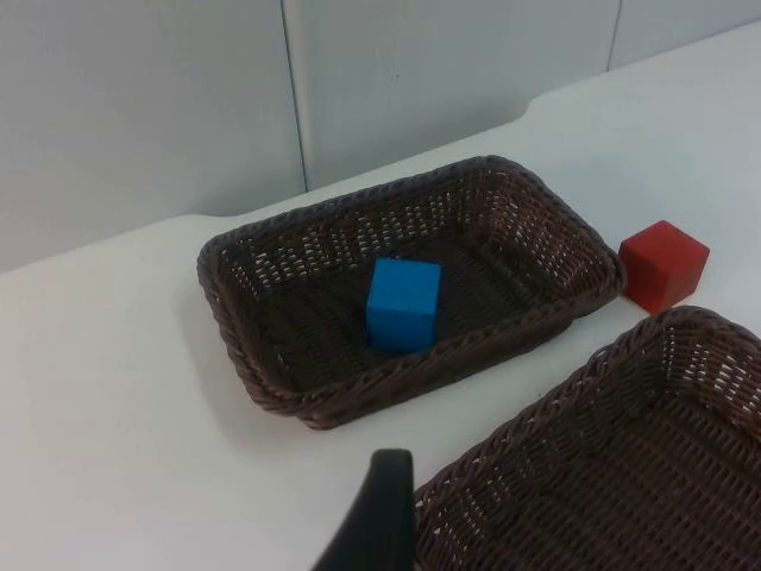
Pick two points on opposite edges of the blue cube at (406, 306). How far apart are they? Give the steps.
True span: about 5.1 cm
Endpoints: (366, 302), (437, 309)
Apparent span = sqrt((437 - 366)^2 + (309 - 302)^2) = 71 px
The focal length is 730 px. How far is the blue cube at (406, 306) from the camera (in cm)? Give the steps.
Depth = focal length * true span / apparent span = 730 * 5.1 / 71 = 52.4 cm
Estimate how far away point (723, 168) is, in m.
0.741
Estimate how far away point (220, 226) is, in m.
0.691
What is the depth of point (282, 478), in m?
0.501
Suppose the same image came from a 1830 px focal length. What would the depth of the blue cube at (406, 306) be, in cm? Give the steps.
Depth = focal length * true span / apparent span = 1830 * 5.1 / 71 = 131.5 cm
